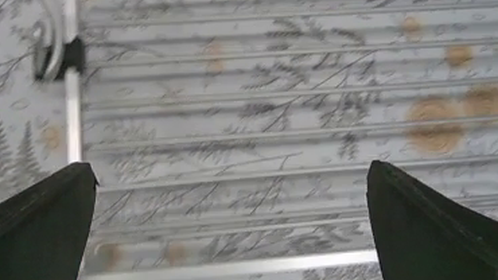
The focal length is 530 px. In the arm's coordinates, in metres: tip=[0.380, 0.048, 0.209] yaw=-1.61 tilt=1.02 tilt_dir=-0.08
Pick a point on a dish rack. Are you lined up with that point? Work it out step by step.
Dish rack: at (315, 20)
Going straight down, the gripper lands at: (210, 180)
Gap right in the image ≈ 0.069 m
Gap up in the image ≈ 0.107 m
Image right, in the arm's axes = (cos(yaw), sin(yaw)) = (cos(-1.61), sin(-1.61)) = (-0.039, -0.999)
Image up, in the arm's axes = (-sin(yaw), cos(yaw)) = (0.999, -0.039)
Move = gap right × image right + gap up × image up = 0.069 × (-0.039, -0.999) + 0.107 × (0.999, -0.039) = (0.104, -0.073) m
Goal = tip + move = (0.380, 0.048) + (0.104, -0.073) = (0.484, -0.025) m
Length of the move = √(0.104² + (-0.073)²) = 0.127 m
Lined up (within 0.02 m)? 0.127 ≥ 0.02, so no
